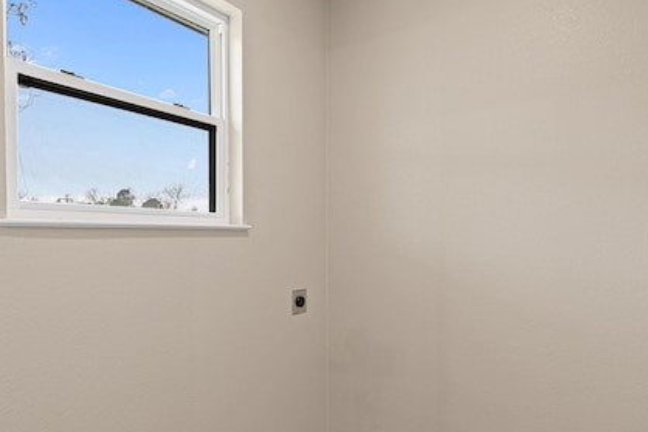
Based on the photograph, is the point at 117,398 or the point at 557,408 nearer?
the point at 117,398

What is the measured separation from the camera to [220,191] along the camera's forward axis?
1852mm

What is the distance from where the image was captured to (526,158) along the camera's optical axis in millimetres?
1881

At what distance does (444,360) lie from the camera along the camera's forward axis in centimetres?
202

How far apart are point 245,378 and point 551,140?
154 centimetres

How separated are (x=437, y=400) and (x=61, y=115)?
1.90 metres

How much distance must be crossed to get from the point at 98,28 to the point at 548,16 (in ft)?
5.47

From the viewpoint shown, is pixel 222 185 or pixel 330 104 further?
pixel 330 104

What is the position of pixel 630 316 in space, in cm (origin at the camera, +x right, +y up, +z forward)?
(106, -36, 168)

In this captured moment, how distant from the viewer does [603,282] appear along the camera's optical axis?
172cm

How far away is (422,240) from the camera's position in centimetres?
209

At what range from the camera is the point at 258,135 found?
194 cm

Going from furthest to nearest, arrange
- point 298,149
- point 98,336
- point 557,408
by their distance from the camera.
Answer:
point 298,149
point 557,408
point 98,336

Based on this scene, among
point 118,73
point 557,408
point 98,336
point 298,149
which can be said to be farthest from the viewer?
point 298,149

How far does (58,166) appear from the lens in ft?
4.30

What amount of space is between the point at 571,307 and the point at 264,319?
1.20 m

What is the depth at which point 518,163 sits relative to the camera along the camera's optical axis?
1.90m

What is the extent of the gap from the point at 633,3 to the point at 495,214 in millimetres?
840

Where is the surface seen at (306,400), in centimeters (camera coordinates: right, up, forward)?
(-10, -93, 217)

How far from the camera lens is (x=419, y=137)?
212 cm

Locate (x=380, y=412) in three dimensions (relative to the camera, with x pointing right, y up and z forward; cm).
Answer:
(27, -97, 216)

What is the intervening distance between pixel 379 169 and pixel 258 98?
0.68 m
